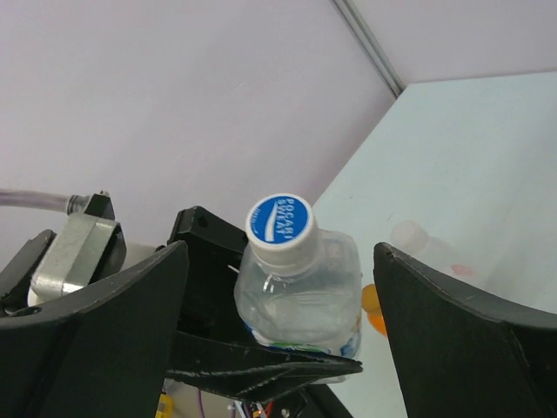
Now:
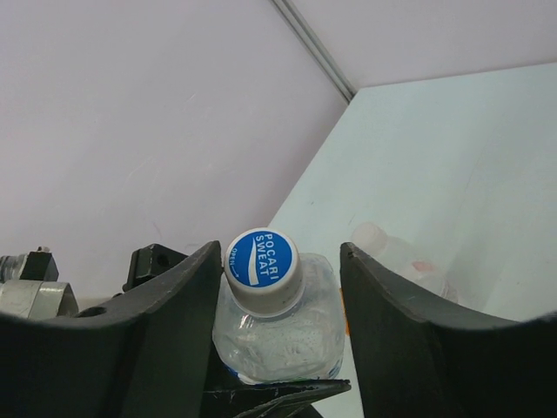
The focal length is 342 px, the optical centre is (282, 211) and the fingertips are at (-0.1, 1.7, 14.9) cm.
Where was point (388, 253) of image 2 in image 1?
[427, 253]
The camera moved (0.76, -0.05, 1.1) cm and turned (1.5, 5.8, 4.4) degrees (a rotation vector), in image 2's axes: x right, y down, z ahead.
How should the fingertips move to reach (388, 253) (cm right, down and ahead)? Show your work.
In image 1: (427, 253)
Lens distortion: small
Corrected for the turn = (427, 253) rotated by (-1.5, -5.8, -4.4) degrees = (391, 251)
Disparity in x = 391 - 388 = 3 px, too small to triangulate
Depth: about 34.5 cm
Right of the camera = (x - centre x) * depth / focal length = (388 - 282) * 34.5 / 342 = 10.7 cm
Down from the camera = (y - centre y) * depth / focal length = (253 - 211) * 34.5 / 342 = 4.2 cm
Offset = (right, down, depth) - fingertips = (10.7, 4.2, 34.5) - (-0.1, 1.7, 14.9) = (10.8, 2.5, 19.6) cm
Would closing now pinch that exact spot? no
